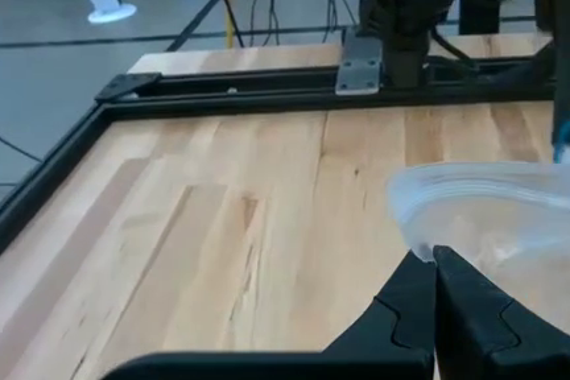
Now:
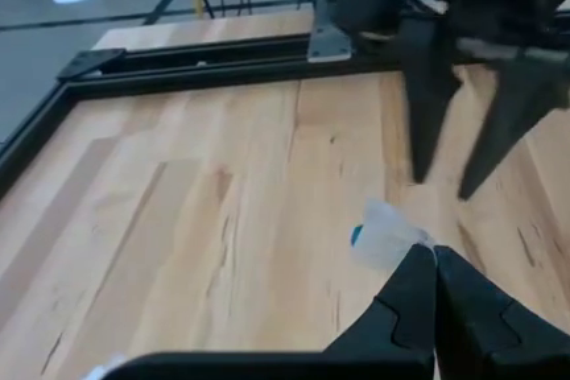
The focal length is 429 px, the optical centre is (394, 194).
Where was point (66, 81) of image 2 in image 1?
[103, 102]
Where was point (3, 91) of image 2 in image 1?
[33, 104]
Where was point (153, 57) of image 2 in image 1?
[186, 82]
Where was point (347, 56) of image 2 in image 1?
[374, 90]
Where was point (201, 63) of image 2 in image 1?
[231, 90]
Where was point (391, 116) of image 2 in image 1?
[415, 151]
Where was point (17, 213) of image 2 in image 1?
[49, 228]
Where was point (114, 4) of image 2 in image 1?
[144, 26]
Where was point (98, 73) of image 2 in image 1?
[134, 95]
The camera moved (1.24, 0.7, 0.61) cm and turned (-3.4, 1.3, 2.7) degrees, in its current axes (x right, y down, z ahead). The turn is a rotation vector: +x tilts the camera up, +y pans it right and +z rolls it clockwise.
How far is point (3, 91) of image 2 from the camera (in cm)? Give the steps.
Same point in image 1: (33, 104)
Lens distortion: small
With the camera's turn undone = (33, 104) rotated by (3.4, -1.3, -2.7) degrees = (6, 93)
Shift in x = 6 - 3 = 3 px, too small to triangulate
Depth ≈ 191.9 cm
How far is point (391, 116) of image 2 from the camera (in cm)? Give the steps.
Same point in image 1: (415, 151)
Lens distortion: small
With the camera's turn undone = (415, 151) rotated by (3.4, -1.3, -2.7) degrees = (403, 124)
Shift in x = 403 - 391 = 12 px
Pixels from centre = 403 - 394 = 9 px
Depth = (focal length * move right - pixels from centre * move ahead) / shift = (429 * 1.24 - 9 * 0.61) / 12 = (531.96 - 5.49) / 12 = 526.47 / 12 = 43.9 cm
